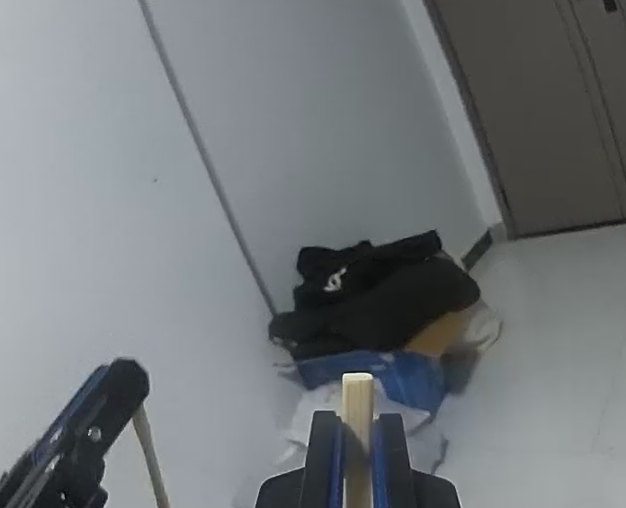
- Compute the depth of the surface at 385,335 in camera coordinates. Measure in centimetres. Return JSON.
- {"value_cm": 125.8}
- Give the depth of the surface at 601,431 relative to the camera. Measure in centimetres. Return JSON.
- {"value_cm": 106.9}
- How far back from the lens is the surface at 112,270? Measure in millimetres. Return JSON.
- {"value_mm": 1120}
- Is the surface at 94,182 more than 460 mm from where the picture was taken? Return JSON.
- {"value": true}
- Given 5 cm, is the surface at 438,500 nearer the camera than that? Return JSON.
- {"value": false}
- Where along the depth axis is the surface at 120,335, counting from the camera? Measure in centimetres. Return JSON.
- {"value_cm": 110.9}
